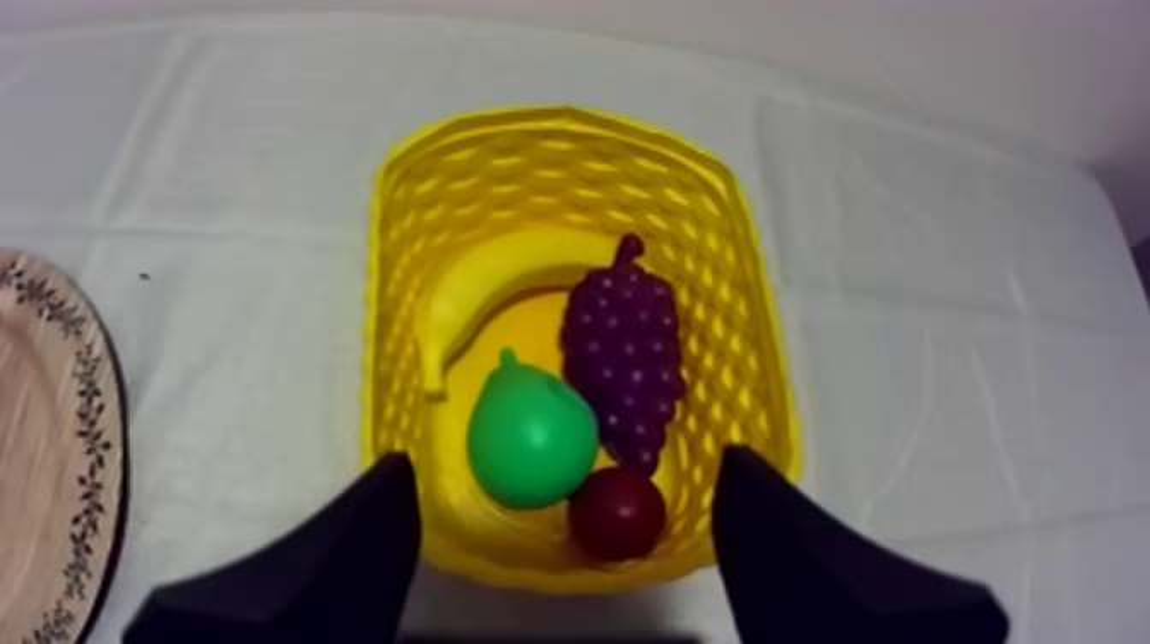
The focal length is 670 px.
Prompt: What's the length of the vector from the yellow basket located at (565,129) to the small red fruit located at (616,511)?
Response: 18.7 cm

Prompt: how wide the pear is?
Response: 6.1 cm

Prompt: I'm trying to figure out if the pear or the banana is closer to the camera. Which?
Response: the pear

